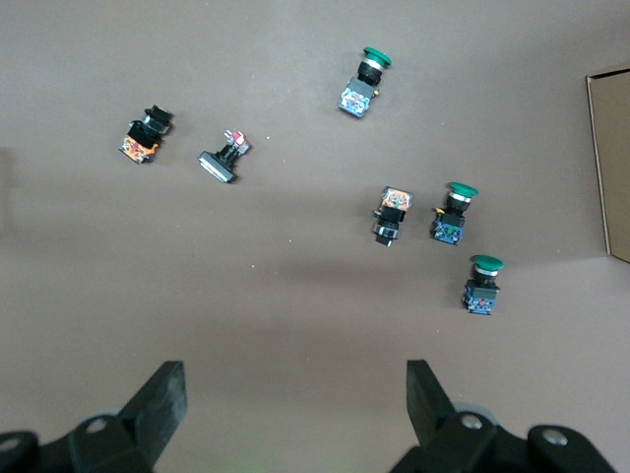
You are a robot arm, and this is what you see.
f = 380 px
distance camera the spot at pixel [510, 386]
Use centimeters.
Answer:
58.5 cm
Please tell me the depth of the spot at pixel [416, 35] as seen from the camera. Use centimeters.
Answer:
47.2 cm
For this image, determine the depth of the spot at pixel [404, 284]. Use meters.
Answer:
0.553 m
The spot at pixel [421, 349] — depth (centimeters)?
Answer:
57.7 cm
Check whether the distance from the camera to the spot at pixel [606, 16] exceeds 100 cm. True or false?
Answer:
false
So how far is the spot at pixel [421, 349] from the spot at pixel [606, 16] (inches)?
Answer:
19.3 in
